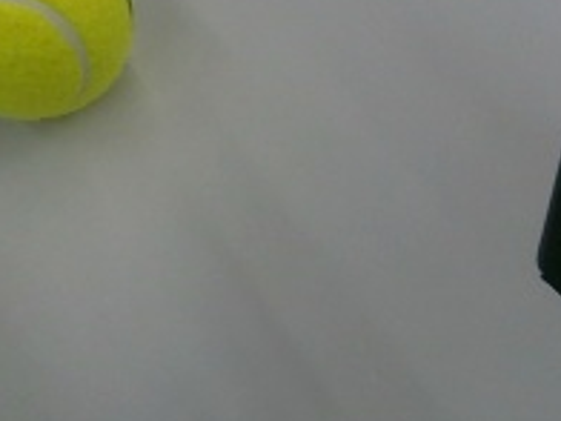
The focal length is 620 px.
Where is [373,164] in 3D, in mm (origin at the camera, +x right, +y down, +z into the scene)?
(30, -16, 216)

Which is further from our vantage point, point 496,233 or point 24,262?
point 496,233

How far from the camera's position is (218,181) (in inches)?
8.17

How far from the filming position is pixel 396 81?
0.229 meters

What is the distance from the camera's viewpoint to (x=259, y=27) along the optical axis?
0.232 metres

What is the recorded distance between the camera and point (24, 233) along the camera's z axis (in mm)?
193

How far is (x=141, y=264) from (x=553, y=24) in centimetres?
17.5

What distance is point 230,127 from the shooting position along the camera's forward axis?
215 mm

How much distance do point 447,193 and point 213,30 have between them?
0.334ft

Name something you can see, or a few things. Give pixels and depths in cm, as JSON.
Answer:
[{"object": "ball", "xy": [24, 15], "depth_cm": 15.6}]

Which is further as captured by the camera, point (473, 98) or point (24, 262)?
point (473, 98)

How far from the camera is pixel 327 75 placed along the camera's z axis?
0.227 m

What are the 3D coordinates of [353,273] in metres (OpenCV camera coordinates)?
(0.022, 0.019, 0.201)

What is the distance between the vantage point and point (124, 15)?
180 millimetres

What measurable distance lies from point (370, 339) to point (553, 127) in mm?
100

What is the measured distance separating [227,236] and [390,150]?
2.50 inches

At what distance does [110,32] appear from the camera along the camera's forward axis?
175 mm

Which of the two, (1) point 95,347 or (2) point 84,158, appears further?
(2) point 84,158
